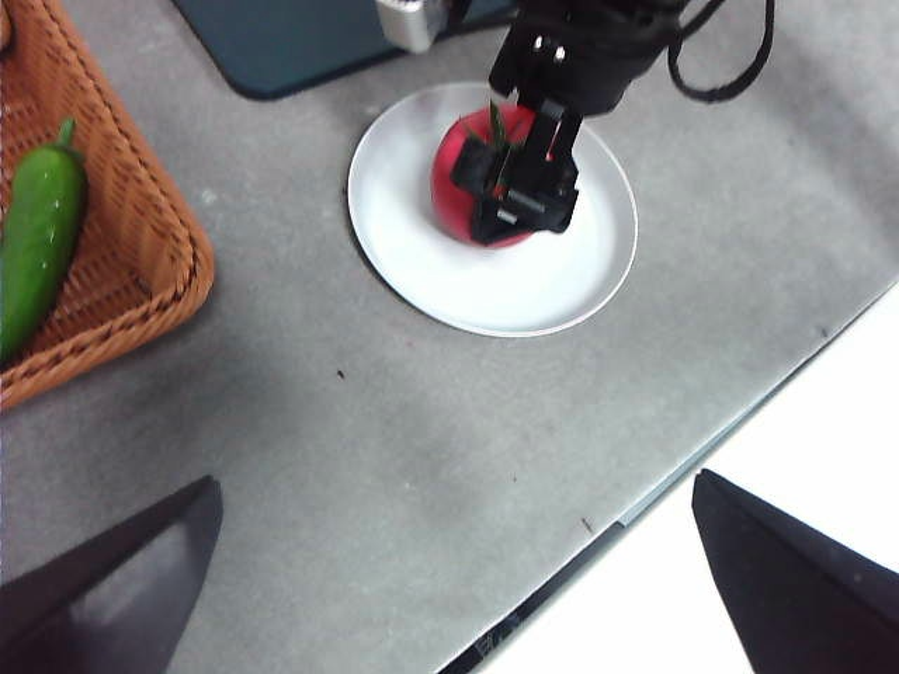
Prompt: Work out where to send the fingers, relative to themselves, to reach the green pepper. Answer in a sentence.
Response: The displacement from the fingertips to the green pepper in the end-effector frame is 20.9 cm left, 0.9 cm up and 20.9 cm forward.

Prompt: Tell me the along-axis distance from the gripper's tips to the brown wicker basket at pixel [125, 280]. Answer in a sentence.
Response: Ignoring sideways offset, the brown wicker basket is ahead of the fingertips along the gripper's pointing direction by 22.8 cm.

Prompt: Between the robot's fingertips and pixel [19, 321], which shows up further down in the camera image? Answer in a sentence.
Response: In the camera image, the robot's fingertips appear further down.

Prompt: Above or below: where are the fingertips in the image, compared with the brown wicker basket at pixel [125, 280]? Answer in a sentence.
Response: The fingertips appear below the brown wicker basket at pixel [125, 280] in the image.

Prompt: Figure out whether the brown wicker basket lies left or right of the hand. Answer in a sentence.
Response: With respect to the fingers, the brown wicker basket is located on the left.

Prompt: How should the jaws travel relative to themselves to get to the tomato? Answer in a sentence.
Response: Getting the fingertips onto the tomato requires moving 0.5 cm left, 1.9 cm up and 26.6 cm forward.

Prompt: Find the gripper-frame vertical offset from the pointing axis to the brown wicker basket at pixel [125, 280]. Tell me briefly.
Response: It's 2.0 cm down in the gripper's frame.

